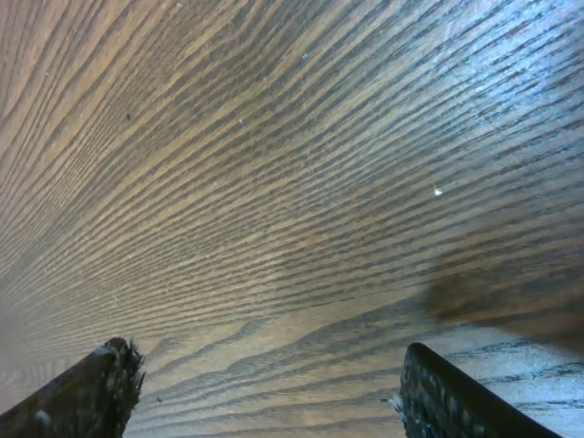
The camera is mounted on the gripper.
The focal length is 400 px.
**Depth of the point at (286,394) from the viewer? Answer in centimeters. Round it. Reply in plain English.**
It's about 16 cm away.

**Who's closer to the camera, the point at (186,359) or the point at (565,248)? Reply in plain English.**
The point at (565,248) sits closer.

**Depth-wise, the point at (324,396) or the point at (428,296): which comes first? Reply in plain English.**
The closer one is the point at (428,296).

